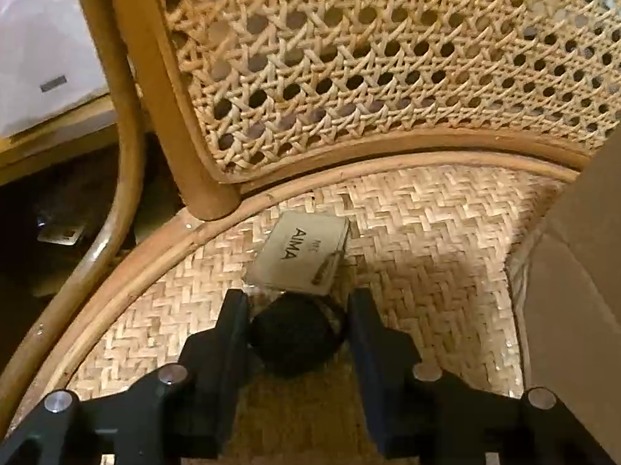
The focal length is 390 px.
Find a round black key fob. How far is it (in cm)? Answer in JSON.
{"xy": [294, 337], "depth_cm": 12.0}
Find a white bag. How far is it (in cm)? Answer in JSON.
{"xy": [28, 62], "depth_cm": 15.2}
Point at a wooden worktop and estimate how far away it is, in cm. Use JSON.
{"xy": [9, 162], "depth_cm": 18.4}
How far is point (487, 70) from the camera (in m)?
0.156
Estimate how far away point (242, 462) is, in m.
0.110
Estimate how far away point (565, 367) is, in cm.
10.1
